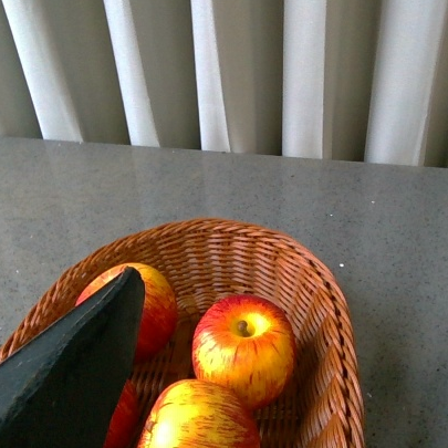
The apple basket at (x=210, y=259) lies to the gripper's left.
I need to move sideways to line up with the red-and-yellow apple at (x=196, y=414), and the move is 0.050 metres left.
The gripper's remaining advance to be level with the red-and-yellow apple at (x=196, y=414) is 0.057 metres.
Looking down the gripper's axis, the fingertips are behind the apple basket by 0.251 metres.
